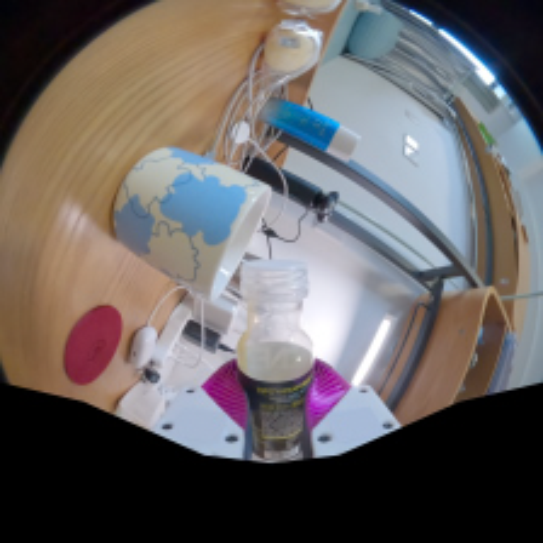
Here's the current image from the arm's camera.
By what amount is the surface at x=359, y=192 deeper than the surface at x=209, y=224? It's 445 millimeters farther away.
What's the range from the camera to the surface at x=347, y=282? About 501 millimeters.
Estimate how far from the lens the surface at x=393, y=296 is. Close to 515 millimeters.
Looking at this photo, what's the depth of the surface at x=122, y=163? Roughly 87 millimeters from the viewpoint.
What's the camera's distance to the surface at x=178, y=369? About 421 millimeters from the camera.
